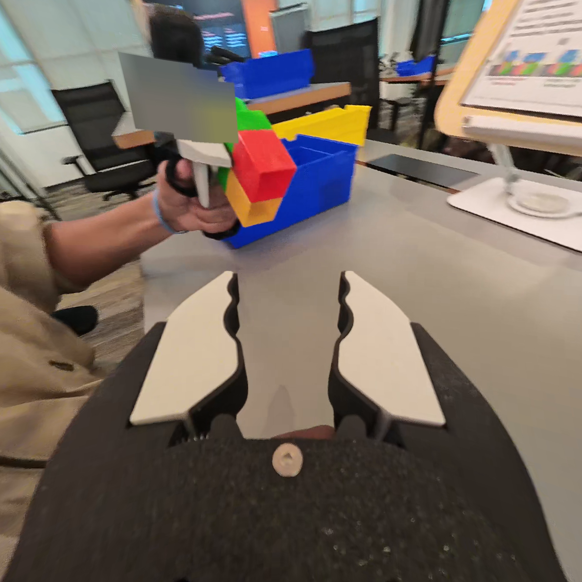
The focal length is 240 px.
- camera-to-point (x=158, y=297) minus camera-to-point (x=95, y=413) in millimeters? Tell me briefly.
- In this image, point (x=158, y=297) is behind point (x=95, y=413) by roughly 307 millimeters.
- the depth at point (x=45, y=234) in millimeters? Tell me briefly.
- Point (x=45, y=234) lies at roughly 343 millimeters from the camera.
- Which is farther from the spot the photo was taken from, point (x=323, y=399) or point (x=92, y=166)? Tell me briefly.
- Between point (x=323, y=399) and point (x=92, y=166), the more distant from the lens is point (x=92, y=166).
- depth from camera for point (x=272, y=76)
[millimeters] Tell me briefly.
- Relative to the camera, point (x=272, y=76) sits at a depth of 864 millimeters.
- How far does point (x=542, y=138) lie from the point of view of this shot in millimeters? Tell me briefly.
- Point (x=542, y=138) has a depth from the camera of 283 millimeters.
